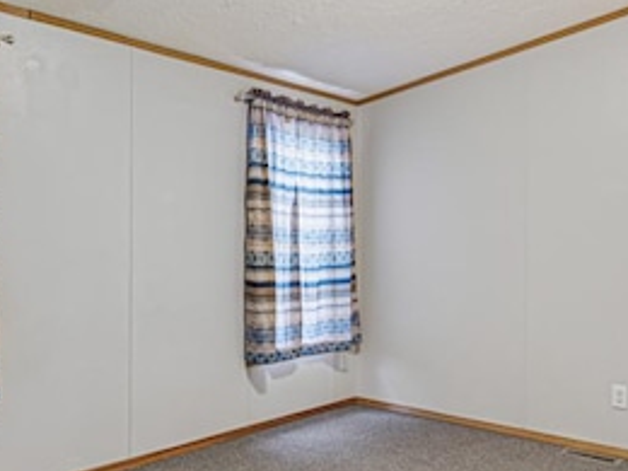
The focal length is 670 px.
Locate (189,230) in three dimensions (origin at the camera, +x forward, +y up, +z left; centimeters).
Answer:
(364, 3, 69)

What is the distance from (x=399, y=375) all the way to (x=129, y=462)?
1.93 metres

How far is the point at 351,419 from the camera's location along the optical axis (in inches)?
171

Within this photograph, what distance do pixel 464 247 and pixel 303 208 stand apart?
104cm

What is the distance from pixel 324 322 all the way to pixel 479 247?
1.10m

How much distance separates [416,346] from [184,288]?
5.47ft

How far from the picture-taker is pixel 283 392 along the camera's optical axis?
4.21 metres

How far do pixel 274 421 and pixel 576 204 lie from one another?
7.16 feet

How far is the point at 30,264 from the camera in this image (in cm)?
294

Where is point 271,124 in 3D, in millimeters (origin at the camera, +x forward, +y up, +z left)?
(4005, 674, 262)

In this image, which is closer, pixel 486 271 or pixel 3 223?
pixel 3 223

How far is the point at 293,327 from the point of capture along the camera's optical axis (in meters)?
4.12

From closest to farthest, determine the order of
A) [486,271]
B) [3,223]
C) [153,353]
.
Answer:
1. [3,223]
2. [153,353]
3. [486,271]

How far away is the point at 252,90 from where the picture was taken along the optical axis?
3.89m

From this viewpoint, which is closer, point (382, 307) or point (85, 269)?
point (85, 269)

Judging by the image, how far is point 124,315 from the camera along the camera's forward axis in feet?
10.9

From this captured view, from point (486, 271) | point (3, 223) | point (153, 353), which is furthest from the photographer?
point (486, 271)

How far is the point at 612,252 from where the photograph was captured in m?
3.61

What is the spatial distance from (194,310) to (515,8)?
2.33 metres

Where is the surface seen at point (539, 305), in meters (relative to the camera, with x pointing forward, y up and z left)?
(3.87, -0.40, -1.29)

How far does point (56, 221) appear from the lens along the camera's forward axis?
304 cm

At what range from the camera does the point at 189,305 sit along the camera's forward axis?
365 cm

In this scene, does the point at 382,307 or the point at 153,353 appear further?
the point at 382,307
